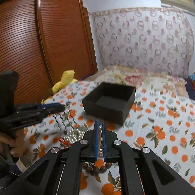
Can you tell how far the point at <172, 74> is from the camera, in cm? 149.4 cm
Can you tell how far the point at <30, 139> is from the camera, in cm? 23.3 cm
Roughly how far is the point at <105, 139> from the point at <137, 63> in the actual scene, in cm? 215.1 cm
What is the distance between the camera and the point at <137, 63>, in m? 1.861 m
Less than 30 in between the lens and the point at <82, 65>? no
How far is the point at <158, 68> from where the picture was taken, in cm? 163.3 cm
